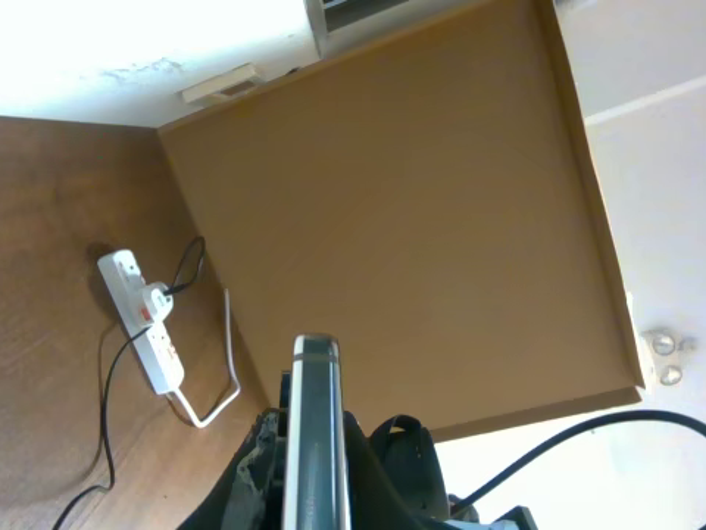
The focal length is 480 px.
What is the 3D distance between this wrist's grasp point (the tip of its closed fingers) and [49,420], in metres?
0.464

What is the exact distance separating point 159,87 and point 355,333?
616 mm

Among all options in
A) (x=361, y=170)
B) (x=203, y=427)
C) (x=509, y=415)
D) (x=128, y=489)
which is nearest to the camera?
(x=128, y=489)

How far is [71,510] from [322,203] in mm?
676

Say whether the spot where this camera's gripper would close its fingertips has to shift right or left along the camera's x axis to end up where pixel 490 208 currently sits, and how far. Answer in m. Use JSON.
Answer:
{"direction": "right", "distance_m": 0.275}

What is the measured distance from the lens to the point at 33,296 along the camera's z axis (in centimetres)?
47.1

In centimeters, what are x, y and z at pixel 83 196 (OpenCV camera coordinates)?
(-36.6, -9.3, 61.8)

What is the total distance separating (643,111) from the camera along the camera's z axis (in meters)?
2.454

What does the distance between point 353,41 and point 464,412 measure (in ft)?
2.616

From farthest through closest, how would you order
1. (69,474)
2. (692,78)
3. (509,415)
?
1. (692,78)
2. (509,415)
3. (69,474)

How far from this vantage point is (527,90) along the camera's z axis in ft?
2.975

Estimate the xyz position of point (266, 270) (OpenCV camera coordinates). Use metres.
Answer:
(-0.185, 0.011, 1.009)

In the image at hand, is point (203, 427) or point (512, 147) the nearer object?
point (203, 427)

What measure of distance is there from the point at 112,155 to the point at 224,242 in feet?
1.034

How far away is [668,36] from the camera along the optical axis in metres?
2.103

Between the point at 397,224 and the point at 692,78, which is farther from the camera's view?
the point at 692,78

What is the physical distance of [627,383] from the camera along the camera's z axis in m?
1.027

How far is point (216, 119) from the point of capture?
94.0cm

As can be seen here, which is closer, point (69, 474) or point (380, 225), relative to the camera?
point (69, 474)

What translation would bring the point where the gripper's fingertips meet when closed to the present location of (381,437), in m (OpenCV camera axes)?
(0.026, 0.076, 0.210)

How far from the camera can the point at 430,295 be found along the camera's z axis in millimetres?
1002

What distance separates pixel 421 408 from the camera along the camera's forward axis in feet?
3.497

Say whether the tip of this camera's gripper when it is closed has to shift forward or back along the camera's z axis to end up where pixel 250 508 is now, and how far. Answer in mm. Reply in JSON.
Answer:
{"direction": "back", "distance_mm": 37}

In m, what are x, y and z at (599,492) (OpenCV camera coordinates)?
(1.520, 1.409, 3.056)

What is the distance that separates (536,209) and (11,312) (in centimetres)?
87.2

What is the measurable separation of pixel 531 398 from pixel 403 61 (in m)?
0.738

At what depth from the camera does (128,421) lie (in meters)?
0.564
